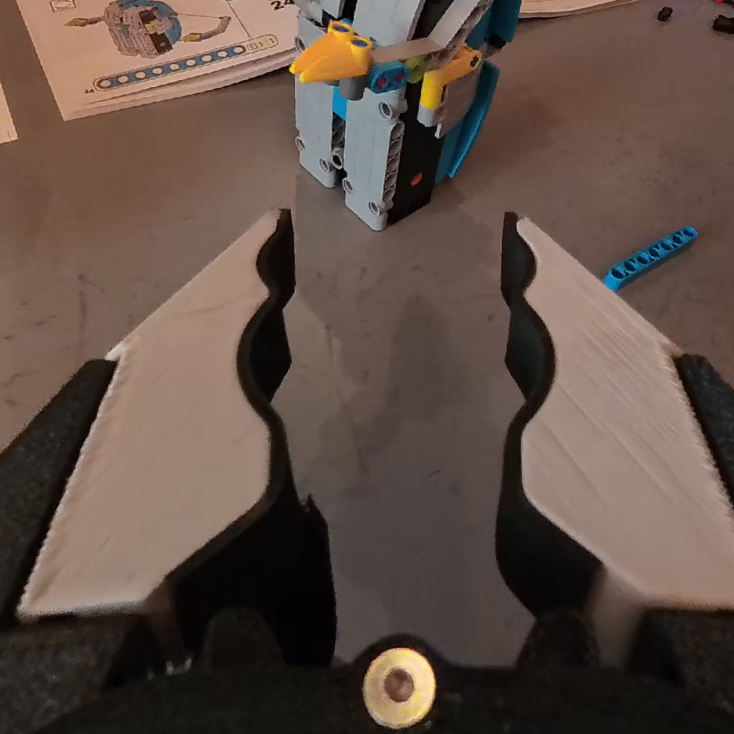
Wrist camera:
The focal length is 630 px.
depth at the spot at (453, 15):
19 centimeters
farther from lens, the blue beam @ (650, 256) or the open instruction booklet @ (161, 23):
the open instruction booklet
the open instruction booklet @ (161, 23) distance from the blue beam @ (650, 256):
27 centimeters
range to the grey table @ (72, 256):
24 centimeters
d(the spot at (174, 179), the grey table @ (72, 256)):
5 centimeters
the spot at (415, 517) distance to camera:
20 centimeters
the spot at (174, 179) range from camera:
27 centimeters
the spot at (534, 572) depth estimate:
8 centimeters
